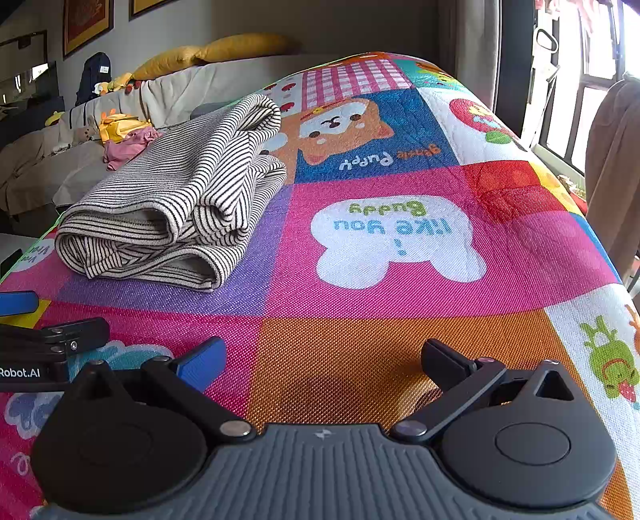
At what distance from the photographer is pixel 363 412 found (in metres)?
0.128

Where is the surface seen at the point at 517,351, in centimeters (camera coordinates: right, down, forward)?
(11.9, 4.9, 15.0)

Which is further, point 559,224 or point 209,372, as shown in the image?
point 559,224

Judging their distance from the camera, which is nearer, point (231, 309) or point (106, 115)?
point (231, 309)

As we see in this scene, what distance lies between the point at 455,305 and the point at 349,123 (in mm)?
311

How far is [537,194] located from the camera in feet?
0.831

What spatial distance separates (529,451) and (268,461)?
0.053 m

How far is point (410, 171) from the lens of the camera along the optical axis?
313 millimetres

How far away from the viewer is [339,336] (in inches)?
6.44

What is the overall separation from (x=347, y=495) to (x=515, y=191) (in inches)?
12.95

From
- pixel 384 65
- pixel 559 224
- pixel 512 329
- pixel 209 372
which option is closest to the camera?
pixel 209 372

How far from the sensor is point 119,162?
2.435ft

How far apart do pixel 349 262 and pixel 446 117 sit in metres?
0.285

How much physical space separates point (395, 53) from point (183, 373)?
1.435 metres

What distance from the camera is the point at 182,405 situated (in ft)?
0.207

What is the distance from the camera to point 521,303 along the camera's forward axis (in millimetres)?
178

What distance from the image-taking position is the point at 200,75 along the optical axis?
41.84 inches

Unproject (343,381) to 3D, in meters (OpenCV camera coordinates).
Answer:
(0.010, 0.055, 0.142)

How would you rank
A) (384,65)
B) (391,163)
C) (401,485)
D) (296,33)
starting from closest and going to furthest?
1. (401,485)
2. (391,163)
3. (384,65)
4. (296,33)

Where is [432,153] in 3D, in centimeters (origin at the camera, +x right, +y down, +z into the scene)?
(13.0, -14.1, 31.9)

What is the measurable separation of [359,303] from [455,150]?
250 millimetres

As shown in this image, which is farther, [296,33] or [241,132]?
[296,33]

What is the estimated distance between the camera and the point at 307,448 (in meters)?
0.051
